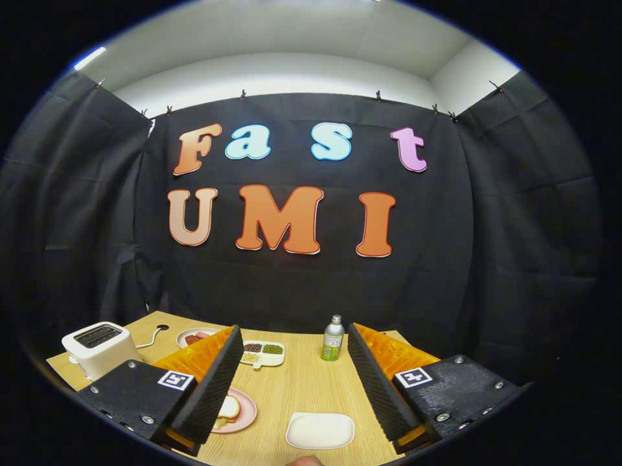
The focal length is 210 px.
The camera is separated from the spot at x=267, y=360 by 54 cm.
Straight-line distance, the spot at x=150, y=300 to the spot at x=449, y=114: 250 cm.
Given the spot at x=409, y=238 and the spot at x=449, y=114, the farther one from the lens is the spot at x=449, y=114.
